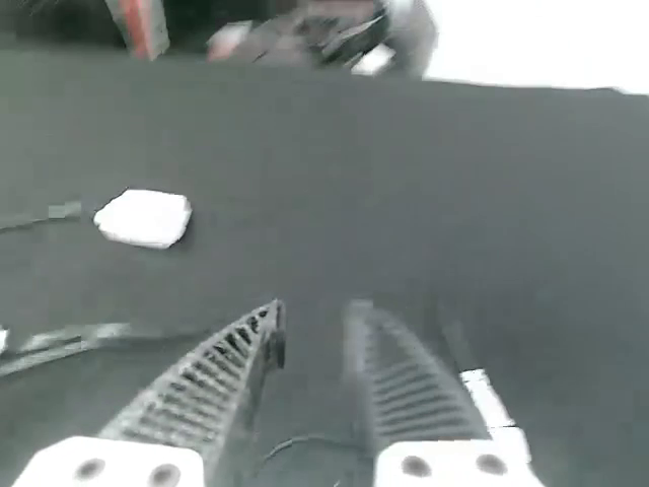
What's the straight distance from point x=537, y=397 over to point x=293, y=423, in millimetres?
171mm.
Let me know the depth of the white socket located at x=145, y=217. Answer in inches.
13.1in.
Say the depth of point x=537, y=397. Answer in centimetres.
32.1cm.
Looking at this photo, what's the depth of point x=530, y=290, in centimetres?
36.0cm.
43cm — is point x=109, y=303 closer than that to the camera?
Yes.
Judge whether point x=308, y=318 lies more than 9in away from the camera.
Yes.
